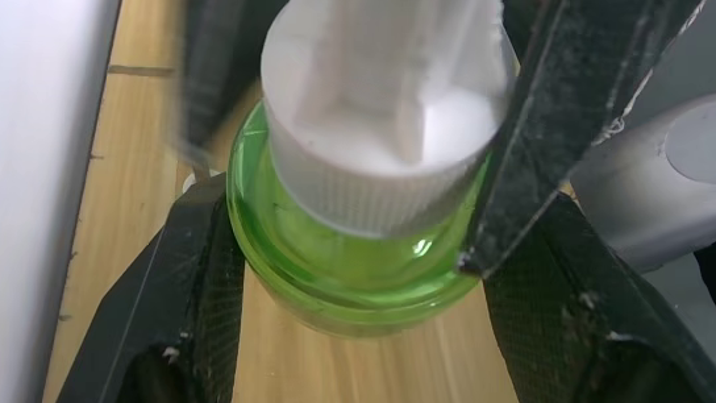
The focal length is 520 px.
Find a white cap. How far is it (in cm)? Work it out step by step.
Pixel: (386, 73)
Edges: (275, 21), (502, 34)
Apparent span = sqrt((502 - 275)^2 + (34 - 21)^2) = 227 px
True span: about 2.5 cm
Depth = focal length * true span / apparent span = 520 * 2.5 / 227 = 5.7 cm
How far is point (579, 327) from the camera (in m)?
0.060
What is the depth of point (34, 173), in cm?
26.6
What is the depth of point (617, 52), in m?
0.055
